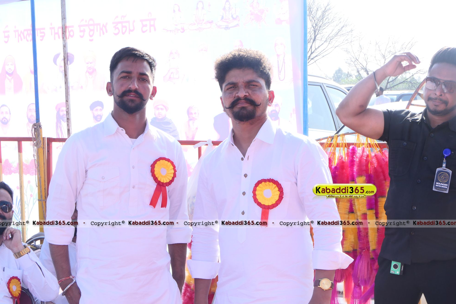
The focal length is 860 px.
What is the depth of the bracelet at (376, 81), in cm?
312.0
